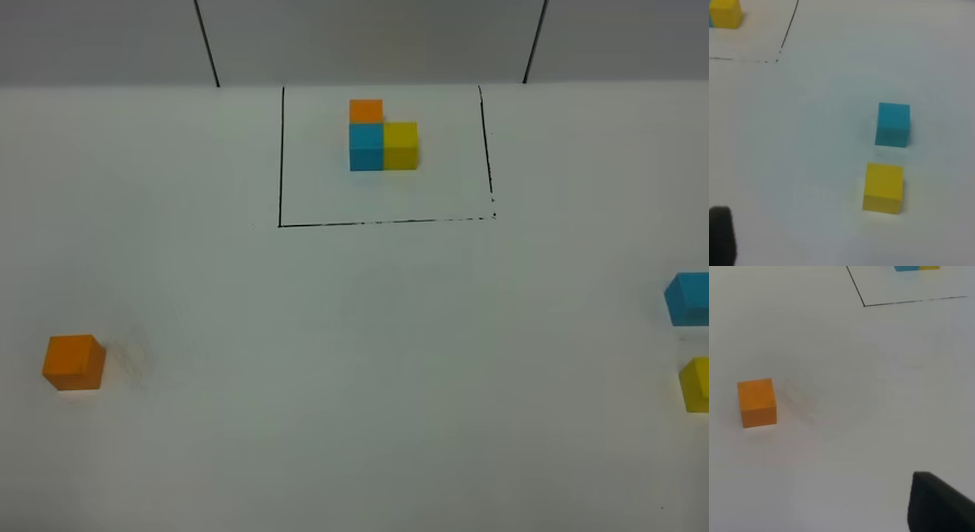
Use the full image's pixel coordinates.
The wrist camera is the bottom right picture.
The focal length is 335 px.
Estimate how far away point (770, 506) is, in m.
0.340
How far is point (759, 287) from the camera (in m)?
0.527
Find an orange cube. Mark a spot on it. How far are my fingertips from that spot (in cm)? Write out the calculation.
Where the fingertips would meet: at (810, 483), depth ~ 12.4 cm
Orange cube: at (757, 403), depth ~ 36.0 cm
Ahead = object depth - fingertip depth = 36.0 - 12.4 = 23.6 cm
Right of the fingertips ~ -5.0 cm
Down from the fingertips ~ -2.8 cm
Total distance = sqrt(ahead**2 + right**2 + down**2) = sqrt(23.6**2 + (-5.0)**2 + (-2.8)**2) = 24.3 cm
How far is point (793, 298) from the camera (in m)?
0.517
